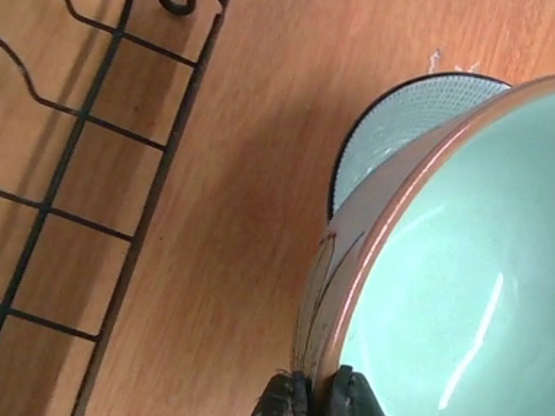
Q: Judging from the image, how far is the spot at pixel (547, 161) from the spot at pixel (64, 279) (inches)? Reply in plain English.
A: I get 6.8 inches.
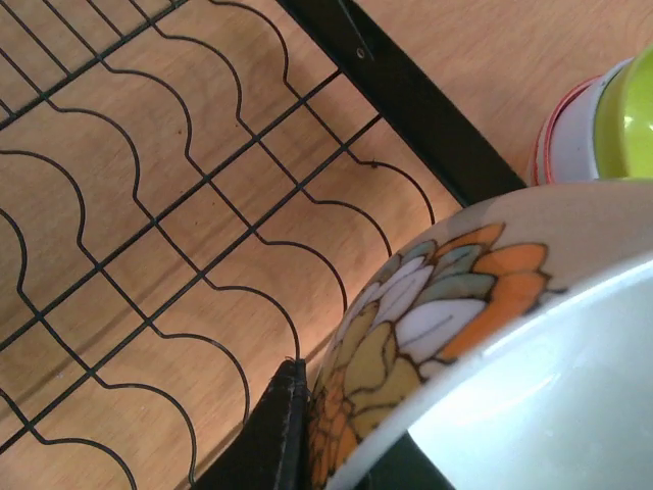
Q: Judging from the image, how far is the spot at pixel (130, 404) from the spot at pixel (309, 429) (inches)? Reply in plain English.
A: I get 7.3 inches.
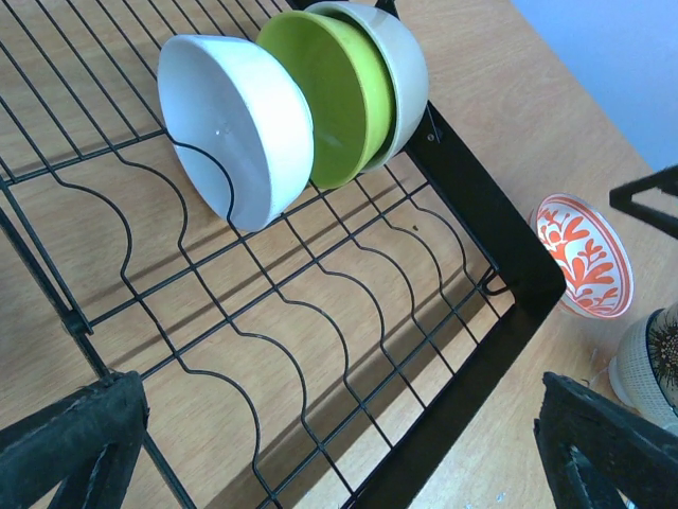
Q: Judging from the image, how far is the spot at pixel (239, 480) from the spot at pixel (625, 69) (inches)? Reply in plain English.
A: I get 28.4 inches.
